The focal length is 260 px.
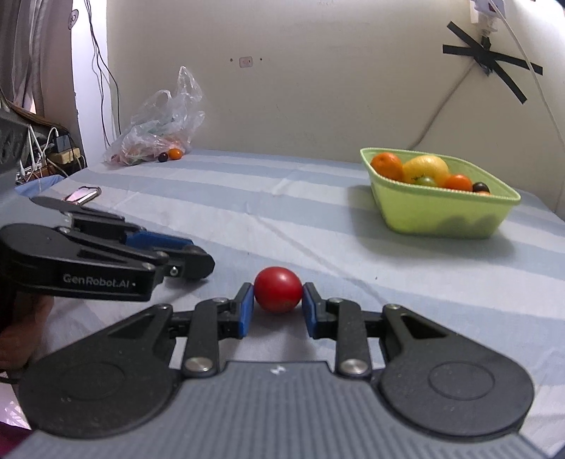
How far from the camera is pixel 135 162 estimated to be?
55.2cm

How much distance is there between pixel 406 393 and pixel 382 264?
0.527ft

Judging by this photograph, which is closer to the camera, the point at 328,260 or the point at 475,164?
the point at 328,260

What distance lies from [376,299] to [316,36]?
0.49m

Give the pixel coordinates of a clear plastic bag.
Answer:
(159, 124)

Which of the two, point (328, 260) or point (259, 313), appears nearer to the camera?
point (259, 313)

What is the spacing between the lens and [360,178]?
0.38 meters

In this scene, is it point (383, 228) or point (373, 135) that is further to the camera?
point (373, 135)

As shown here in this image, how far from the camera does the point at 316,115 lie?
49.9cm

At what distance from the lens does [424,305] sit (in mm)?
152

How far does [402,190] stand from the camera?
0.20 m

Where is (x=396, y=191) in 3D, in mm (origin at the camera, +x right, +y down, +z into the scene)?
(99, -30, 199)

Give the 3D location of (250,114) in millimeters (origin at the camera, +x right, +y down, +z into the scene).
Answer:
(-57, -254, 556)

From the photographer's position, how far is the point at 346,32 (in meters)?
0.39

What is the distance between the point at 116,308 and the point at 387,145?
0.50 metres

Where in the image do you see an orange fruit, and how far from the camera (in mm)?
[175,153], 559 mm

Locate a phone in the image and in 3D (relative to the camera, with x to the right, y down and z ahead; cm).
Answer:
[83, 194], at (-33.7, -5.7, 36.8)

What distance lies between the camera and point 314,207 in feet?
0.96

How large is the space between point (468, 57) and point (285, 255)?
1.591 ft

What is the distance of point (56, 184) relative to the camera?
503 mm

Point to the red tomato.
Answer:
[278,294]
